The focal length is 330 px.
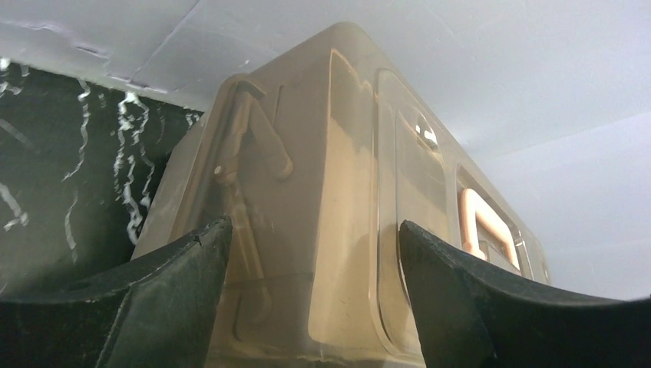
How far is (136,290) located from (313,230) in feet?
0.23

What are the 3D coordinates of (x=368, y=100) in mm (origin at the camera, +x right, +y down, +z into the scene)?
(24, -42, 162)

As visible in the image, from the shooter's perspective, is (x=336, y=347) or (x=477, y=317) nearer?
(x=477, y=317)

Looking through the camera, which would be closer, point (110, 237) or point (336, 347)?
point (336, 347)

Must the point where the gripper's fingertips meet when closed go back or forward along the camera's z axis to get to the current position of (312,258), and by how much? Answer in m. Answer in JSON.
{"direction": "back", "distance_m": 0.024}

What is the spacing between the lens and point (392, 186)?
0.16 metres

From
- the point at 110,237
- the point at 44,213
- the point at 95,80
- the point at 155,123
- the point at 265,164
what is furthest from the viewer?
the point at 155,123

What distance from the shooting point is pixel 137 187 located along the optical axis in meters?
0.28

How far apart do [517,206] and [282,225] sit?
2.650ft

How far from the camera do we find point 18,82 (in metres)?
0.24

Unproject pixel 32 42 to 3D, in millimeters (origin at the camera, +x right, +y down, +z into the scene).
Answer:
(-206, -104, 235)

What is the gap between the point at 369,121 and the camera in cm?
15.8

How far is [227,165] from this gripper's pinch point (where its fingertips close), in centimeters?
6.4

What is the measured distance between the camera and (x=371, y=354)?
11.6 centimetres

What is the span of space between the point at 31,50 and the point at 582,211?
917 millimetres

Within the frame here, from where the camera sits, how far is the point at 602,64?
42.1cm

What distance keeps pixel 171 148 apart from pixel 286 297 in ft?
0.79

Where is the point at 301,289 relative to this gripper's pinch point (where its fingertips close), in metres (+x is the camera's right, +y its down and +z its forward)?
(-0.004, 0.020, -0.027)

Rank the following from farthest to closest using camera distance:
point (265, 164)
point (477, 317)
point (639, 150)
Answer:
point (639, 150)
point (265, 164)
point (477, 317)

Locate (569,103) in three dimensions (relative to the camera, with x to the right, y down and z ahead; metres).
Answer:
(0.414, -0.139, 0.544)

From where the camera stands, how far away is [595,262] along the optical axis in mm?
683

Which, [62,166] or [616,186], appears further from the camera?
[616,186]

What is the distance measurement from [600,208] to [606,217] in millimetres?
19

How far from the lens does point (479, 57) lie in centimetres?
35.8

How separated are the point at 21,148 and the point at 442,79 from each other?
1.325 feet

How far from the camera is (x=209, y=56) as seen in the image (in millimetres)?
282

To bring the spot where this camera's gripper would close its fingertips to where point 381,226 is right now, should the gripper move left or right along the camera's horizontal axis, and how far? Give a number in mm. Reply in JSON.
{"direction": "right", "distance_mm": 29}
